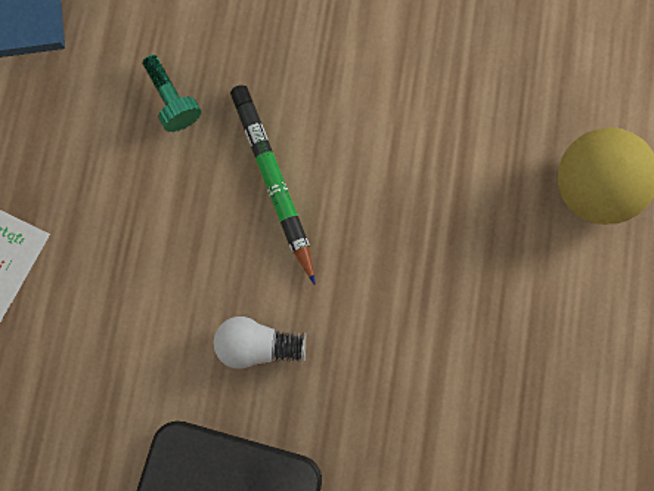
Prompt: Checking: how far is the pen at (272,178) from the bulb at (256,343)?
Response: Around 7.8 centimeters, point to point.

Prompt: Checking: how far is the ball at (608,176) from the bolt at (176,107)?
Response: Around 19.3 centimeters, point to point.

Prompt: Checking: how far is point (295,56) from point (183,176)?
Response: Around 8.0 centimeters, point to point.

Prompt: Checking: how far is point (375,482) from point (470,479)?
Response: Around 4.1 centimeters, point to point.

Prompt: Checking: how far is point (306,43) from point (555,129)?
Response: Around 12.7 centimeters, point to point.

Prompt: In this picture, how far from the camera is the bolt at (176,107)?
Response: Maybe 37.3 centimeters.

